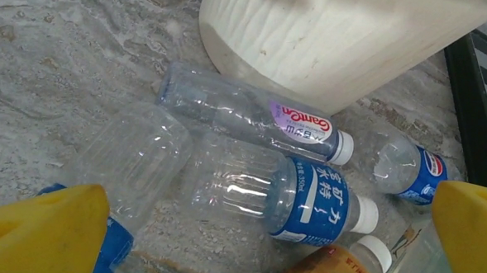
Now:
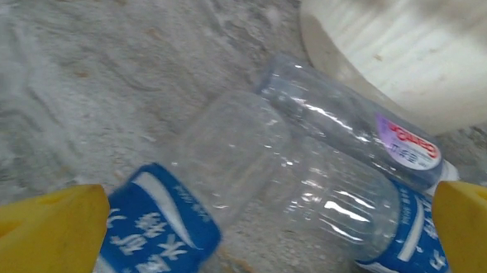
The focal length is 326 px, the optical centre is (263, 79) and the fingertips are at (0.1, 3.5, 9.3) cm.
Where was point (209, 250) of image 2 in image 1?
[120, 252]
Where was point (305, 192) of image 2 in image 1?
[207, 182]
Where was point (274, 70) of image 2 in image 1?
[170, 79]
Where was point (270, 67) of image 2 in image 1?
[168, 76]
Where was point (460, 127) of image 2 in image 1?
[356, 100]
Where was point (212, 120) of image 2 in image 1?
[110, 133]
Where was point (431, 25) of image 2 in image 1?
[293, 17]
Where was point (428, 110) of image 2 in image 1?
[316, 90]
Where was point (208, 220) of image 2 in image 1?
[111, 223]
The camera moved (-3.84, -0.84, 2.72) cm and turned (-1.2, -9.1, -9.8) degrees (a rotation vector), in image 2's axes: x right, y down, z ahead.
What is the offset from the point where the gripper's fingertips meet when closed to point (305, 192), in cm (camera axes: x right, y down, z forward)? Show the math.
In image 1: (207, 182)
Lens distortion: small
Without the rotation = (207, 182) rotated by (1.2, 9.1, 9.8) degrees = (244, 166)
Shift in x = 244 − 305 = -61 px
Pixels from centre = 244 − 263 = -19 px
Depth = (focal length × move right − pixels from centre × move ahead) / shift = (326 × (-3.84) − (-19) × 2.72) / (-61) = (-1251.84 − (-51.68)) / (-61) = -1200.16 / (-61) = 19.7 cm
Right of the camera = (x − centre x) × depth / focal length = (305 − 263) × 19.7 / 326 = 2.5 cm
Down from the camera = (y − centre y) × depth / focal length = (192 − 79) × 19.7 / 326 = 6.8 cm
From the fingertips = (right, down, depth) − fingertips = (2.5, 6.8, 19.7) − (0.1, 3.5, 9.3) = (2.4, 3.3, 10.4) cm
Between the fingers? no
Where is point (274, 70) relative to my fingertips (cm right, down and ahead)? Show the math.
In image 1: (170, 79)
Lens distortion: small
Without the rotation = (170, 79) rotated by (1.2, 9.1, 9.8) degrees = (226, 61)
Shift in x = 226 − 274 = -48 px
Pixels from centre = 226 − 263 = -37 px
Depth = (focal length × move right − pixels from centre × move ahead) / shift = (326 × (-3.84) − (-37) × 2.72) / (-48) = (-1251.84 − (-100.64)) / (-48) = -1151.2 / (-48) = 24.0 cm
Right of the camera = (x − centre x) × depth / focal length = (274 − 263) × 24.0 / 326 = 0.8 cm
Down from the camera = (y − centre y) × depth / focal length = (70 − 79) × 24.0 / 326 = -0.7 cm
From the fingertips = (right, down, depth) − fingertips = (0.8, -0.7, 24.0) − (0.1, 3.5, 9.3) = (0.7, -4.2, 14.7) cm
Between the fingers? no
